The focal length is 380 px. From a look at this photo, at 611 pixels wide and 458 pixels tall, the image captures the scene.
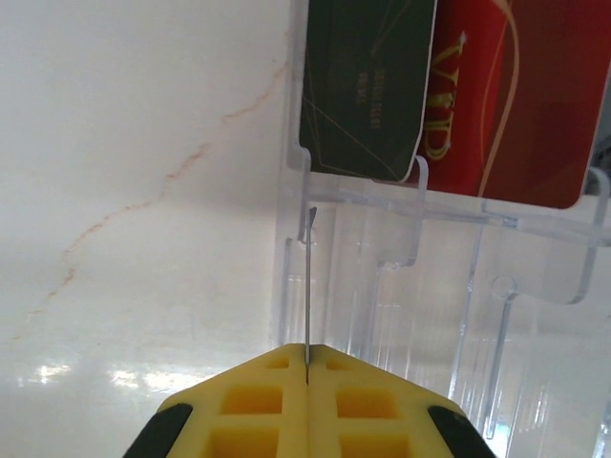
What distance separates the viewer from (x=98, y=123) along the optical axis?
4.90 inches

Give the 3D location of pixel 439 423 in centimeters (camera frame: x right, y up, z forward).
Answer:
(2.1, -3.1, 5.9)

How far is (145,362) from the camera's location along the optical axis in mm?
143

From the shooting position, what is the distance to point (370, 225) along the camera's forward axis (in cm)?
13.9

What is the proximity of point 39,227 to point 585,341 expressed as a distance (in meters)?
0.22

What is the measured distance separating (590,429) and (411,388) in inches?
6.15

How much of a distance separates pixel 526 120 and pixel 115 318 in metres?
0.14

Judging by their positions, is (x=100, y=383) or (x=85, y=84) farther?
(x=100, y=383)

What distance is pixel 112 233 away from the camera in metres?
0.13

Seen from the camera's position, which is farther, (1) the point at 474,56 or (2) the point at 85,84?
(2) the point at 85,84

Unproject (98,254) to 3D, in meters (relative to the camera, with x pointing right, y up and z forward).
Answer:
(-0.073, -0.009, 0.133)

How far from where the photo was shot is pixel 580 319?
155 mm

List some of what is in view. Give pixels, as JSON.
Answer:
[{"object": "clear plastic slotted tray", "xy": [401, 239]}]

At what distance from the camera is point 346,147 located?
0.341 ft

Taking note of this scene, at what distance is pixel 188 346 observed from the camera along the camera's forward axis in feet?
0.47

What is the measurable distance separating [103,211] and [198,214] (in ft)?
0.11

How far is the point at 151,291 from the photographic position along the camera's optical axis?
13.7 cm

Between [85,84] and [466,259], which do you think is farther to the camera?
[466,259]
